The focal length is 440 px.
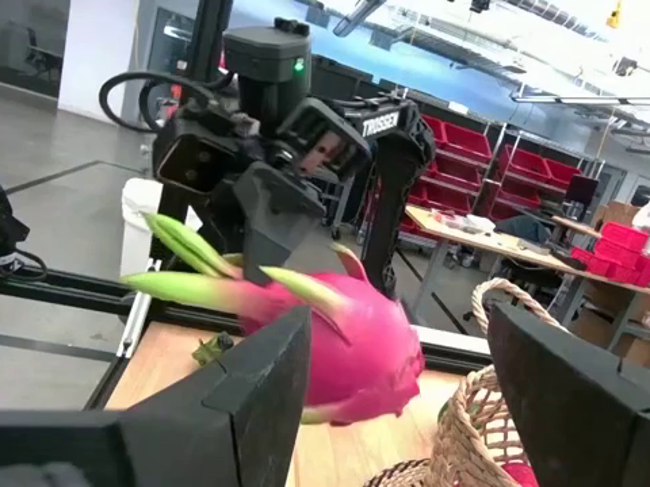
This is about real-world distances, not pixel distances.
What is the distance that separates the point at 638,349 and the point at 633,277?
85.1cm

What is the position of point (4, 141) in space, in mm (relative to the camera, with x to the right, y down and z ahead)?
(-2763, -886, 3986)

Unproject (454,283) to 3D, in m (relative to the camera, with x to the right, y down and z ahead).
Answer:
(1.229, 0.377, 4.069)

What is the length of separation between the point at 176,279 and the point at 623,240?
3169 millimetres

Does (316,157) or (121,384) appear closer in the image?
(316,157)

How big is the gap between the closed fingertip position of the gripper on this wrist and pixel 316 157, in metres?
0.195

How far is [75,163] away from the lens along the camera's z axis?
4005mm

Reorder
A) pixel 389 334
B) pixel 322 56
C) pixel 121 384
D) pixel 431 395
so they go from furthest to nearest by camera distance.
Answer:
pixel 322 56, pixel 431 395, pixel 121 384, pixel 389 334

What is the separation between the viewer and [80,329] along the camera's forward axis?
198.3cm

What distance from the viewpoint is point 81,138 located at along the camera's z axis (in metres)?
4.875

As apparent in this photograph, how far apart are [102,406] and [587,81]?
549.1 centimetres

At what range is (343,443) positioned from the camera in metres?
0.569

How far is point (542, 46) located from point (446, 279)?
8.919ft

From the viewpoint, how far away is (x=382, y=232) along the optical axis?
0.711 m

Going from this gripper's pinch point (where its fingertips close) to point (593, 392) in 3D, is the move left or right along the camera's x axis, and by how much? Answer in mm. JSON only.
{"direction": "right", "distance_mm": 22}

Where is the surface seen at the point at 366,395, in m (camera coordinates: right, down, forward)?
(0.023, 0.083, 0.238)

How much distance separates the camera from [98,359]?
5.989 feet

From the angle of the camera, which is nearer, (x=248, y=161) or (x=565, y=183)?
(x=248, y=161)

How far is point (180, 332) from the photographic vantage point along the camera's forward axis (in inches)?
27.83

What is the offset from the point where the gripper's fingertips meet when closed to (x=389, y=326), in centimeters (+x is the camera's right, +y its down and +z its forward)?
(1.9, 2.9, 14.3)

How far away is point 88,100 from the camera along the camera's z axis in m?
5.260

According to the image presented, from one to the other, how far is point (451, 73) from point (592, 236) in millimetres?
2592

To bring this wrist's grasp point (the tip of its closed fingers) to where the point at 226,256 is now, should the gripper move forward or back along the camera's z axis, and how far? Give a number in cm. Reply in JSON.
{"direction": "forward", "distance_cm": 16.4}

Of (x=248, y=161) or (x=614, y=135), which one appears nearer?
(x=248, y=161)

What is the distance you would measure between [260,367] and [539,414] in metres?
0.053

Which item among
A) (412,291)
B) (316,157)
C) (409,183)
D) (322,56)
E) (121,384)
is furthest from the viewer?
(322,56)

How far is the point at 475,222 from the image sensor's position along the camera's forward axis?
2.888 meters
